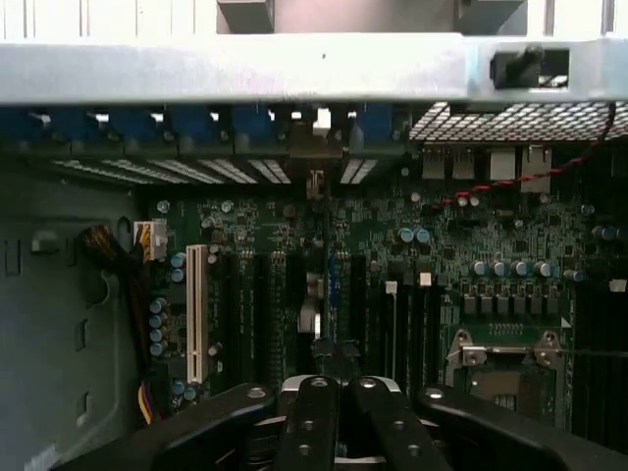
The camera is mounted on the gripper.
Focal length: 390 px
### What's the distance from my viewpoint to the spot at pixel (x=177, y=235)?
That's 0.249 m.

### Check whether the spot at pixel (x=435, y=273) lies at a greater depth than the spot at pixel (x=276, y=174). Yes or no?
Yes.

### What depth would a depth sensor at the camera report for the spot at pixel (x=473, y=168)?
About 0.228 m from the camera.

